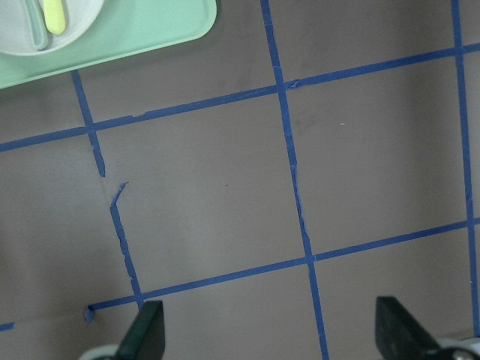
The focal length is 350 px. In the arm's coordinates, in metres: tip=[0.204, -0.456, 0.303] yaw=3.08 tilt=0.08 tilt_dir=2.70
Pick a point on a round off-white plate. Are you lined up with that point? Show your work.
Round off-white plate: pixel (80, 11)
Spot straight below the gripper: (236, 194)
Gap right in the picture ≈ -0.178 m
Gap up in the picture ≈ 0.224 m
Picture right, in the arm's axes = (cos(yaw), sin(yaw)) = (cos(3.08), sin(3.08)) = (-0.998, 0.062)
Picture up, in the arm's axes = (-sin(yaw), cos(yaw)) = (-0.062, -0.998)
Move = gap right * picture right + gap up * picture up = -0.178 * (-0.998, 0.062) + 0.224 * (-0.062, -0.998) = (0.164, -0.235) m
New position = tip + move = (0.204, -0.456) + (0.164, -0.235) = (0.368, -0.691) m
Distance to move = sqrt(0.164^2 + (-0.235)^2) = 0.287 m
Lined up (within 0.02 m)? 0.287 >= 0.02, so no
